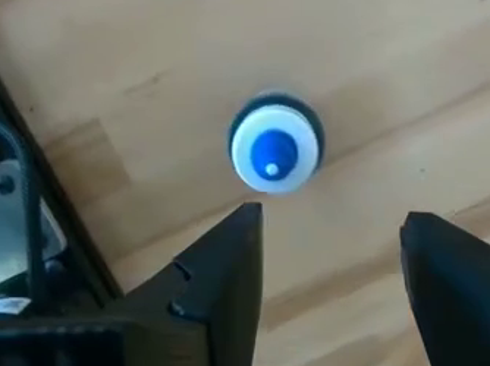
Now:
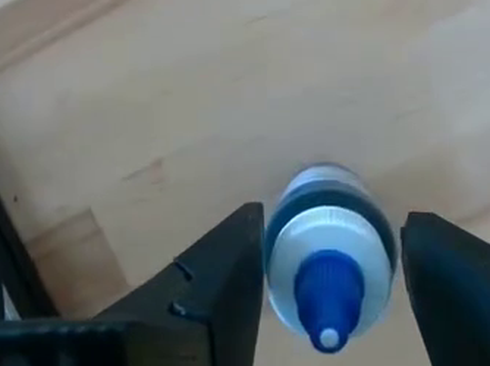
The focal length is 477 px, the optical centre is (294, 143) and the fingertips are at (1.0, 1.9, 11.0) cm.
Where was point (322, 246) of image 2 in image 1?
[272, 127]
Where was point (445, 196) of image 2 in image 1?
[380, 109]
